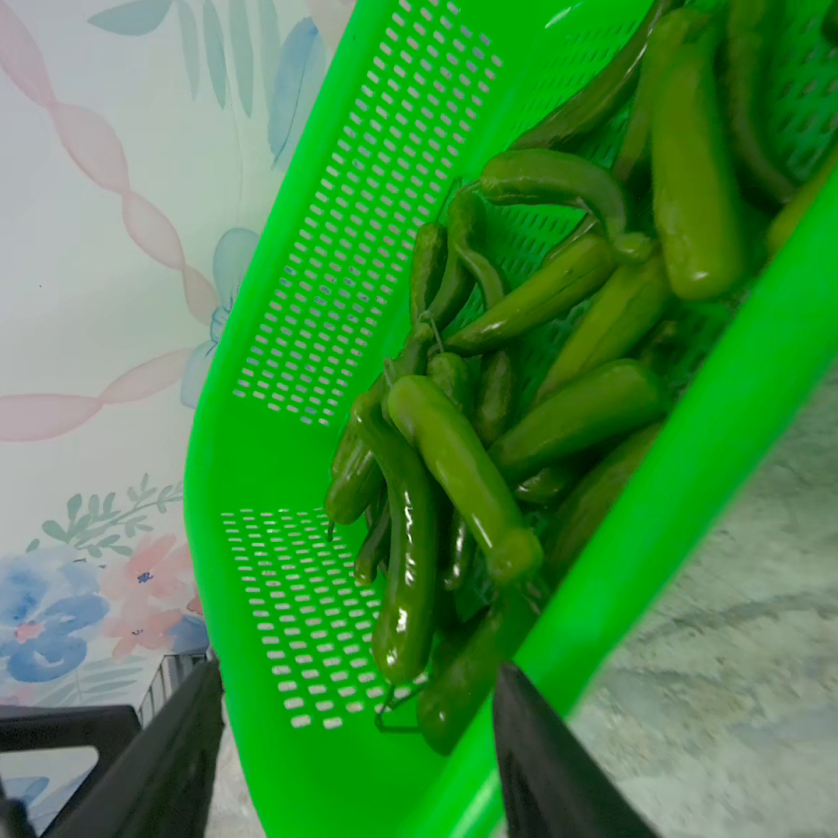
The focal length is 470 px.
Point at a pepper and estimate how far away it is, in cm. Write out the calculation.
Pixel: (433, 426)
Endpoints: (403, 378), (526, 574)
Size in the image = sqrt((526 - 403)^2 + (574 - 378)^2) = 231 px
Actual size: about 7.7 cm
Depth = focal length * actual size / size in the image = 470 * 7.7 / 231 = 15.7 cm
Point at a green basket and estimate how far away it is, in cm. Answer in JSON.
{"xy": [447, 74], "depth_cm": 27.3}
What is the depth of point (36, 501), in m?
0.359
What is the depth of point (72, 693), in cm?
45.7
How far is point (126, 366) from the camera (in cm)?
34.8
